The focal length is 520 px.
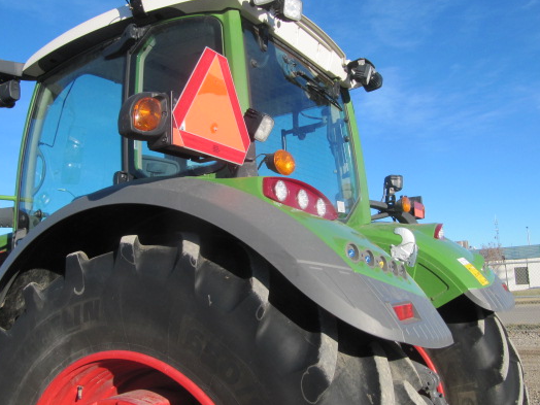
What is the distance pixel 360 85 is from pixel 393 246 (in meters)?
1.21

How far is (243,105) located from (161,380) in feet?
3.47

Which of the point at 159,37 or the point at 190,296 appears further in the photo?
the point at 159,37

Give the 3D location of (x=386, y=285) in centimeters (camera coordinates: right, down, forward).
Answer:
(33, 24, 145)

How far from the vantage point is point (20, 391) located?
69.5 inches

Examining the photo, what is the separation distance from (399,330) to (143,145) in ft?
4.44

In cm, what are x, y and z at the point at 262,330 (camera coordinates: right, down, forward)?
(-2, 33, 133)

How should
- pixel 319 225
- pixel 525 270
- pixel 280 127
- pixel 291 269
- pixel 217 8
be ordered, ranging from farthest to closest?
pixel 525 270 > pixel 280 127 > pixel 217 8 > pixel 319 225 > pixel 291 269

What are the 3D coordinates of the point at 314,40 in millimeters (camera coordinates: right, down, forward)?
(234, -844, 2726)

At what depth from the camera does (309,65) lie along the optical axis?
2.75 metres

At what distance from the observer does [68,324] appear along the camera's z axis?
1703 mm

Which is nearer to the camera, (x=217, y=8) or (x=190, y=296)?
(x=190, y=296)

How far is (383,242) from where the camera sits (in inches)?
95.7

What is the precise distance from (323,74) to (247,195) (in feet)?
5.13

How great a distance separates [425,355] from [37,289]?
1682 millimetres

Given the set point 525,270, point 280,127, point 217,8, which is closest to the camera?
point 217,8

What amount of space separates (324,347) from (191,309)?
0.40 meters

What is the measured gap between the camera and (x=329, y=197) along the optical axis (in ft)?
9.06

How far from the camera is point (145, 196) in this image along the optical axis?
1615 mm

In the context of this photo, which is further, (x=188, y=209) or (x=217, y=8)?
(x=217, y=8)

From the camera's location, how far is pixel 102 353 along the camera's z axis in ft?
5.30

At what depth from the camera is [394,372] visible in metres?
1.44

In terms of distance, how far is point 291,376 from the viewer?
127 cm
